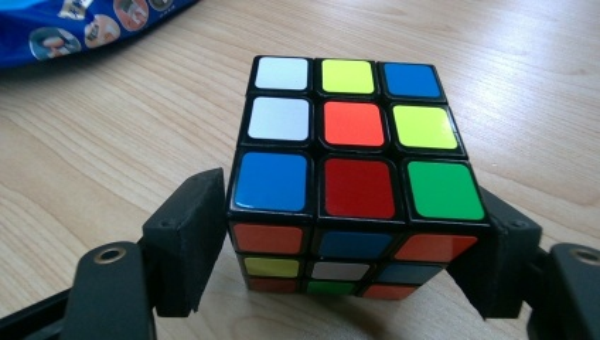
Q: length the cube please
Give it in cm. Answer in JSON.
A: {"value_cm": 7.3}
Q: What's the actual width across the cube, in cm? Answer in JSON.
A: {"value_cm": 5.2}
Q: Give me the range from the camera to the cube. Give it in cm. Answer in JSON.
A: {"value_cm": 6.5}
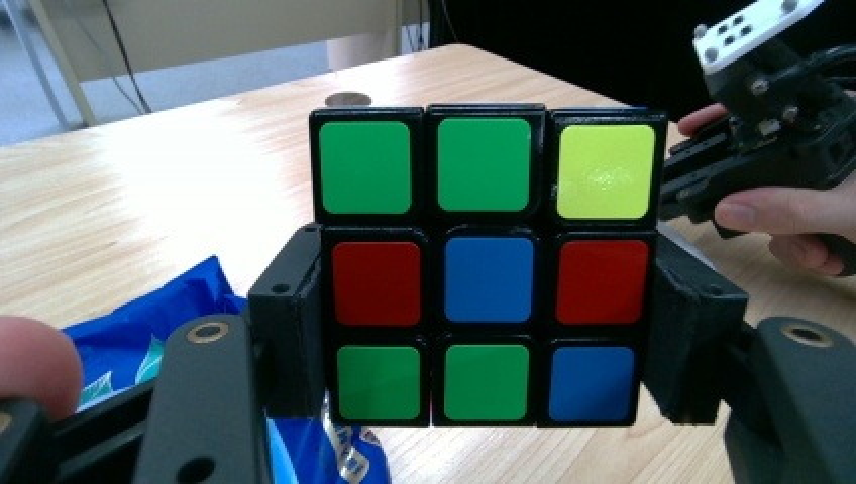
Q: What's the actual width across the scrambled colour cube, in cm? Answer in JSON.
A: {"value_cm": 5.8}
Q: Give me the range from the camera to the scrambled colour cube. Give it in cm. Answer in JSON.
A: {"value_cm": 7.6}
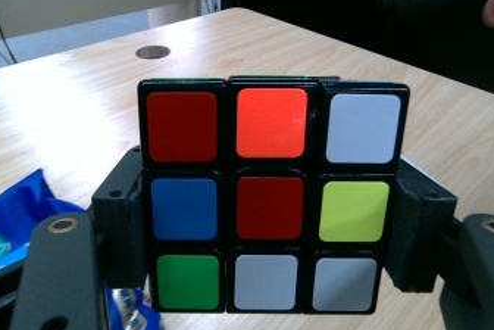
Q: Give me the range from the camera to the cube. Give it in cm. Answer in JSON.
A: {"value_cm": 7.6}
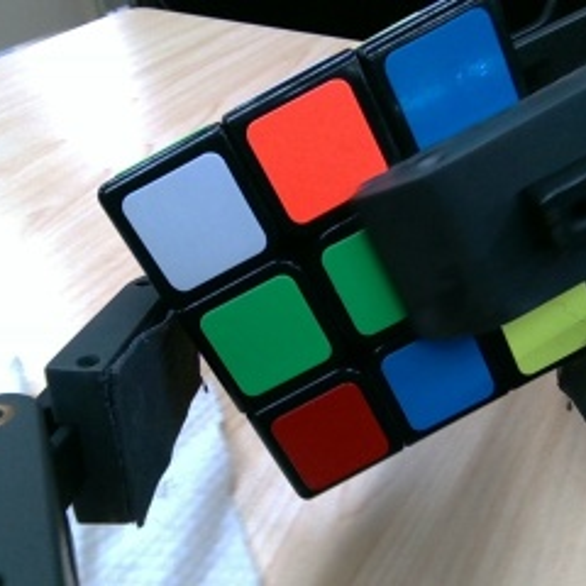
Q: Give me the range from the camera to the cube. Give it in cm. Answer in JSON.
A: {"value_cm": 8.1}
